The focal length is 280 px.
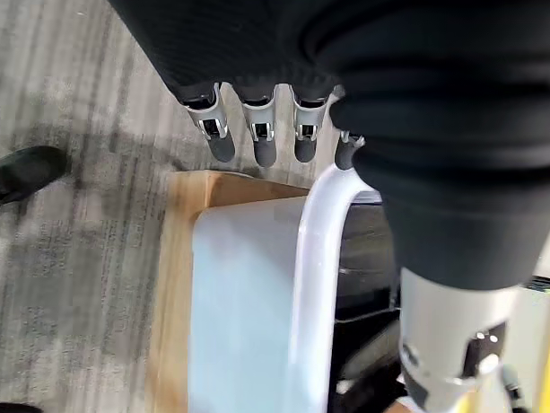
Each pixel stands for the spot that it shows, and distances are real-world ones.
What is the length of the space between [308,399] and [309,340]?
1.47 inches

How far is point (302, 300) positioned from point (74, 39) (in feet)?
1.88

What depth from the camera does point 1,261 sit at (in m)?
0.43

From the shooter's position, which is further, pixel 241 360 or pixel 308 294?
pixel 241 360

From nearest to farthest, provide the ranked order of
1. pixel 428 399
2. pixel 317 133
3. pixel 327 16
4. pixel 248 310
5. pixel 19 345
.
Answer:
pixel 327 16 < pixel 428 399 < pixel 317 133 < pixel 248 310 < pixel 19 345

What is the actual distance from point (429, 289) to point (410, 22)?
0.176 feet

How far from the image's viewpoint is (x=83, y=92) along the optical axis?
49.1 cm

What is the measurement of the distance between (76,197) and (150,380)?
357mm

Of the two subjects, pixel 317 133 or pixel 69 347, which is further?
pixel 69 347

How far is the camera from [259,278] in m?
0.26

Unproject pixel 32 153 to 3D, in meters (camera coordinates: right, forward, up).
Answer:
(-0.368, 0.437, 0.079)

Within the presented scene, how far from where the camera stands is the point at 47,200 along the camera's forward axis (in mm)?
466

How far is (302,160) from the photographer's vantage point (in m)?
0.18

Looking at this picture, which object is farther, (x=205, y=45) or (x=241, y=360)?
(x=241, y=360)

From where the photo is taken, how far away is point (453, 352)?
0.218ft

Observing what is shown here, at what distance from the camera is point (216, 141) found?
159 mm

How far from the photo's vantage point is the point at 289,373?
6.83 inches

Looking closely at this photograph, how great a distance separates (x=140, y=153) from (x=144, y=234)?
0.15m

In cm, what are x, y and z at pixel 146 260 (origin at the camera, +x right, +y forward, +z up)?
(-24.7, 54.1, -10.5)

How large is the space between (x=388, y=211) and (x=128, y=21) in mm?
75

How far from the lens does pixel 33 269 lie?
0.46 meters

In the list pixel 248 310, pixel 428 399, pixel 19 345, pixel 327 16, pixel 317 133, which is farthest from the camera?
pixel 19 345

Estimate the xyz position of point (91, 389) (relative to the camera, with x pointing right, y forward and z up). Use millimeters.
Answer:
(-328, 491, -328)
